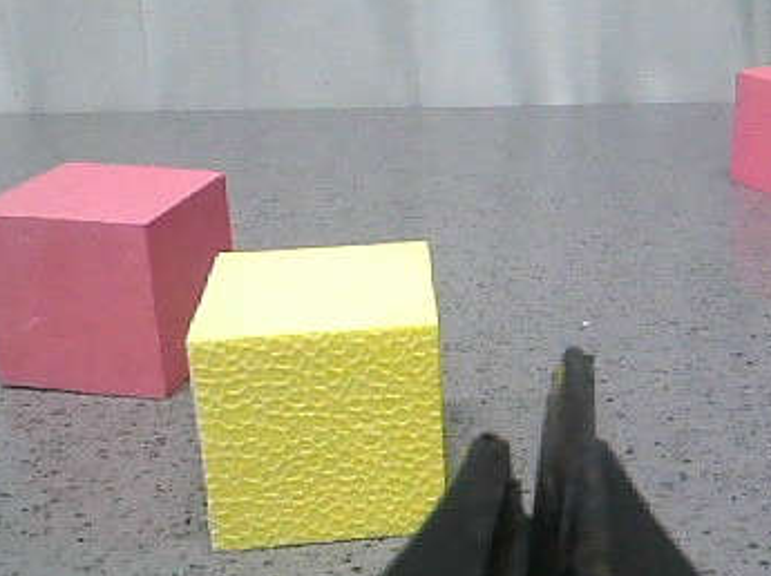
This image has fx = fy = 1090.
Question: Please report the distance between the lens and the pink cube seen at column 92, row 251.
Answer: about 34.4 cm

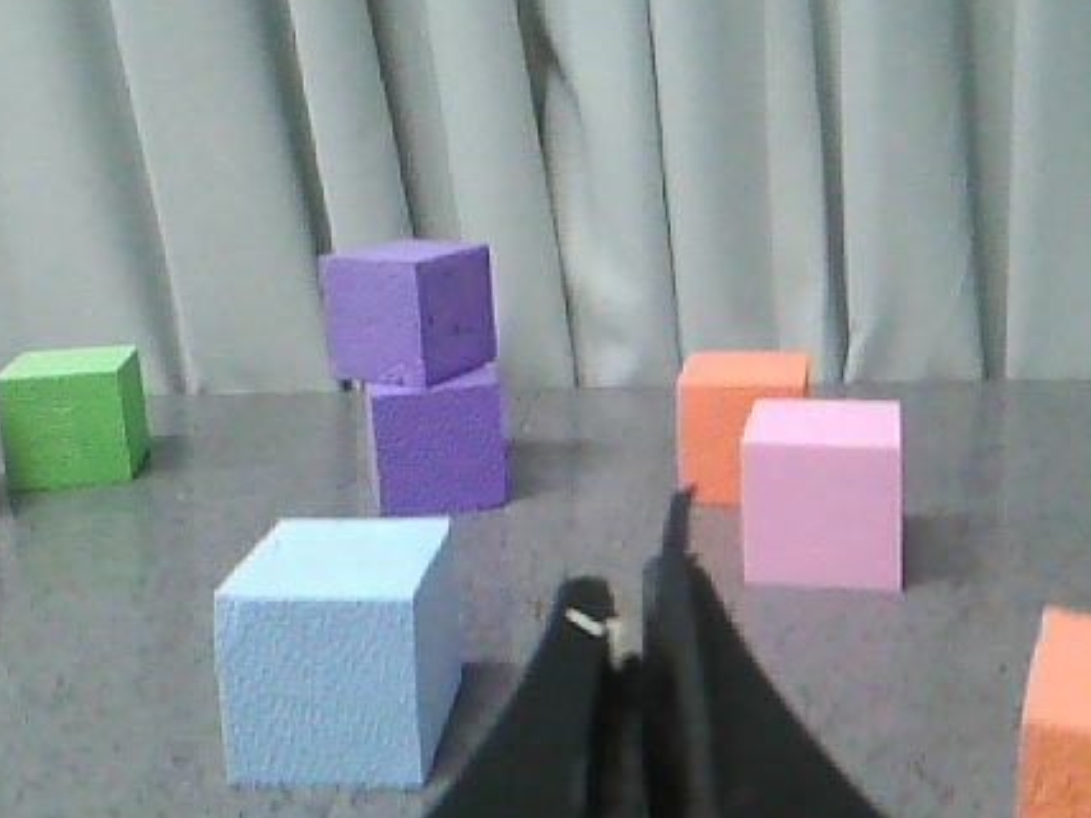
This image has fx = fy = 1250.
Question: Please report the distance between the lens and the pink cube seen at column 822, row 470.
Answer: about 48.4 cm

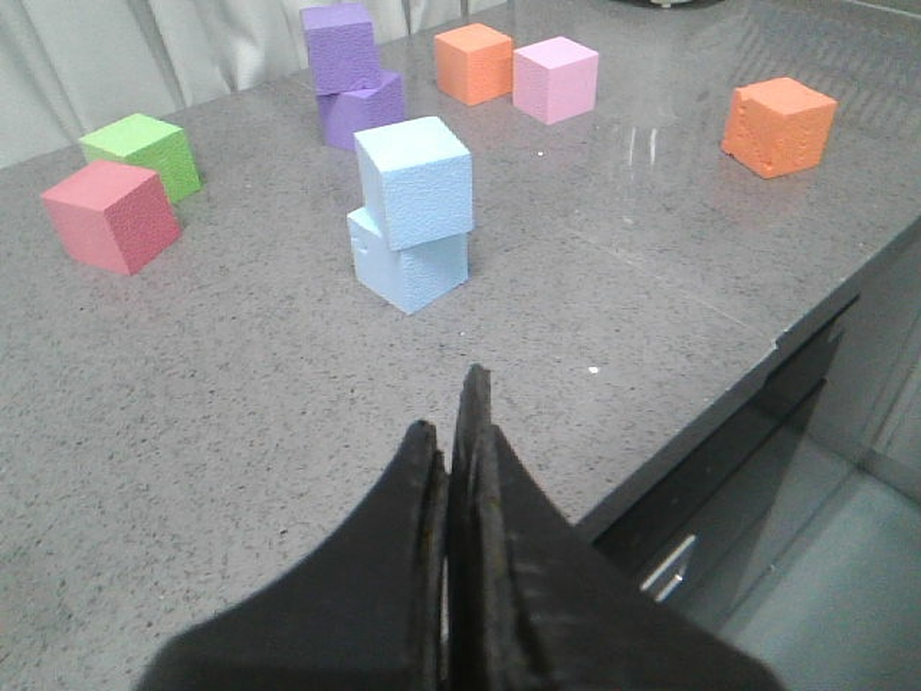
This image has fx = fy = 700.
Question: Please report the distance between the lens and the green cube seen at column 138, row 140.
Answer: about 59.4 cm

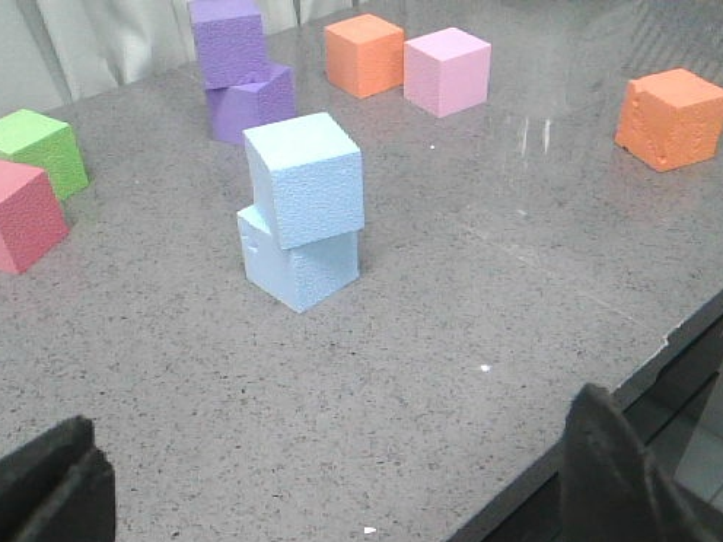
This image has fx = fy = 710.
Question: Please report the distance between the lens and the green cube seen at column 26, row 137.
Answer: about 59.2 cm

